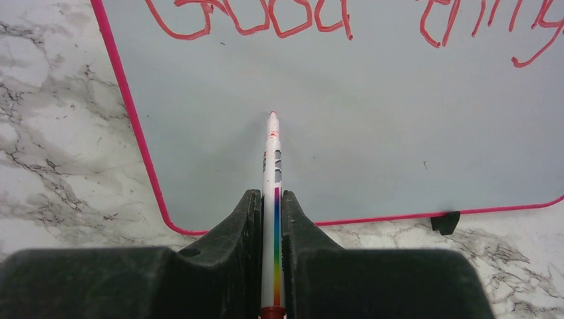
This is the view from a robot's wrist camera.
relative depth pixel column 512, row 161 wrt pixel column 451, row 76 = 5.9 centimeters.
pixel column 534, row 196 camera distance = 30.2 centimeters.
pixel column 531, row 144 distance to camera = 25.7 centimeters.
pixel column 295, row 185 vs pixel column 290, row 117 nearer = Pixel column 290, row 117.
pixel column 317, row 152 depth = 23.6 centimeters.
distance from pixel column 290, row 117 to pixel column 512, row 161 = 21.8 centimeters.
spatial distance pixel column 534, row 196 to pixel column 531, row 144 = 8.1 centimeters.
